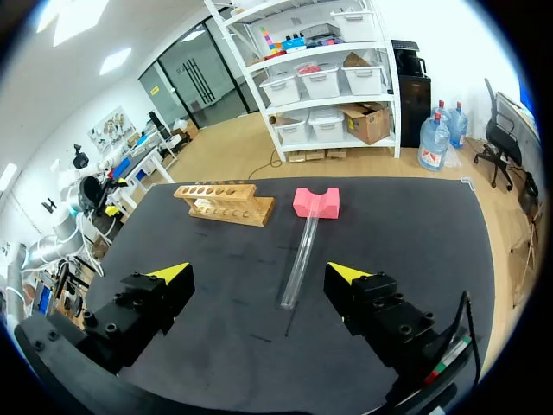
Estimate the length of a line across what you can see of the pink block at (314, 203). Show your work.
True size ≈ 8.3 cm
Opposite edges: (293, 203), (339, 203)
Size in the image = 339 - 293 = 46 px
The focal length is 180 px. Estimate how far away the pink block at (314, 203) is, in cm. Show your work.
Distance = focal length * true size / size in the image = 180 * 8.3 / 46 = 32.5 cm
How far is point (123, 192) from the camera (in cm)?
136.9
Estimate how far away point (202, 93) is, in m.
3.327
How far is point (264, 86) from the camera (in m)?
1.245
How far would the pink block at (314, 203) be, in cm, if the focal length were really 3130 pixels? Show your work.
Distance = focal length * true size / size in the image = 3130 * 8.3 / 46 = 564.8 cm
